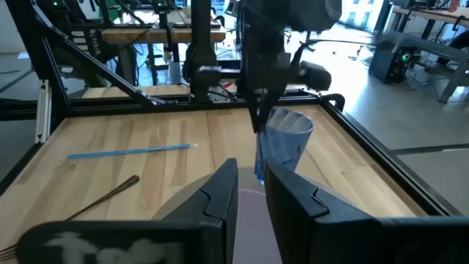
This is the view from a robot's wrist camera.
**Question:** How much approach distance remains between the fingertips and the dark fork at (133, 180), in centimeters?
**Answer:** Approximately 29.0 centimeters.

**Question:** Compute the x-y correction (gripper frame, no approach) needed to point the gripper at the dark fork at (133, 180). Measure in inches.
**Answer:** It's 7.9 inches left and 7.5 inches down in the gripper's frame.

